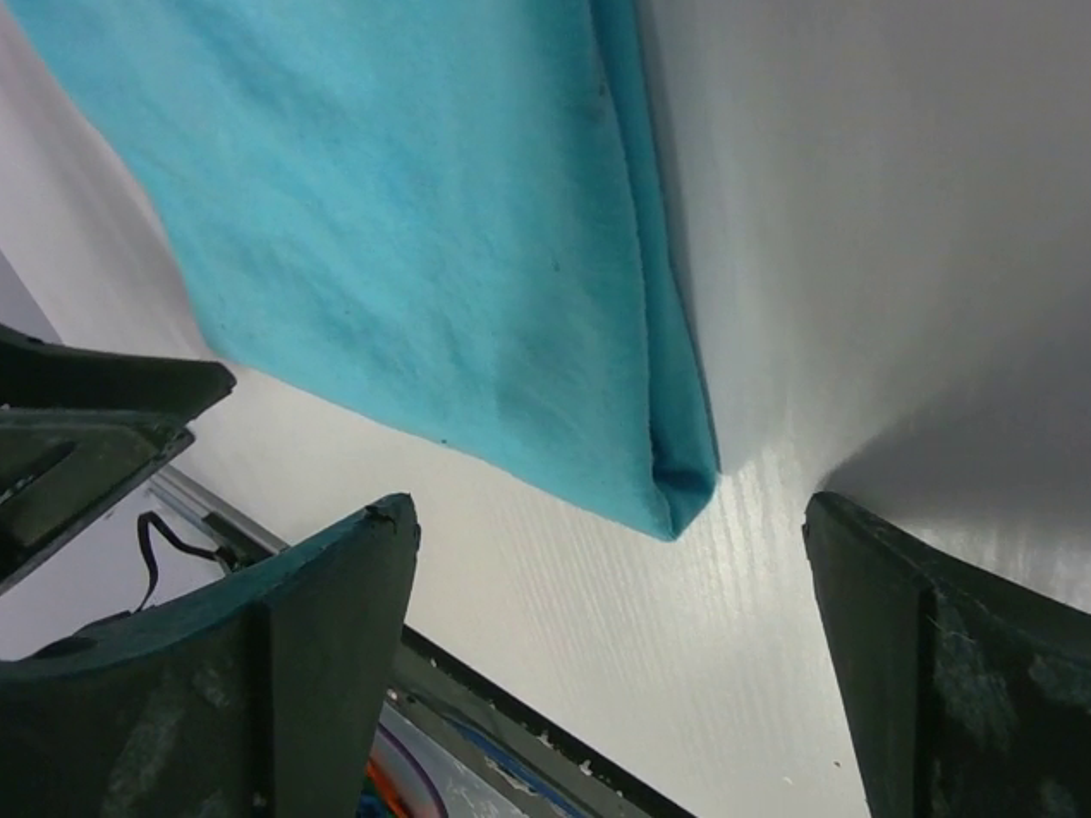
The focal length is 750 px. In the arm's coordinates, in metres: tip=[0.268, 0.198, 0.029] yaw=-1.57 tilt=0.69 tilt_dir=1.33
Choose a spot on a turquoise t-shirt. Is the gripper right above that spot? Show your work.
Turquoise t-shirt: at (397, 219)
Going straight down, the gripper lands at: (648, 470)
Error right in the picture ≈ -0.077 m
Error up in the picture ≈ 0.032 m
Picture right, in the arm's axes = (cos(yaw), sin(yaw)) = (cos(-1.57), sin(-1.57)) = (0.001, -1.000)
Picture up, in the arm's axes = (-sin(yaw), cos(yaw)) = (1.000, 0.001)
Move = error right × picture right + error up × picture up = -0.077 × (0.001, -1.000) + 0.032 × (1.000, 0.001) = (0.032, 0.077) m
Goal = tip + move = (0.268, 0.198) + (0.032, 0.077) = (0.300, 0.275) m
Distance to move = √(0.032² + 0.077²) = 0.083 m
Lined up (within 0.02 m)? 0.083 ≥ 0.02, so no
